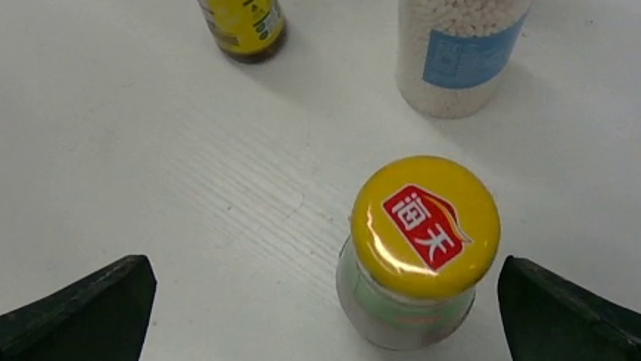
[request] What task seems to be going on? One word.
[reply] Grasping
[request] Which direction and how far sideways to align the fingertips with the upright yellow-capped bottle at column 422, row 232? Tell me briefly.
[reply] Something like 2.2 cm right.
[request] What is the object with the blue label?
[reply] A container of small white pellets
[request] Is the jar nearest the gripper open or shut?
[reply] Shut
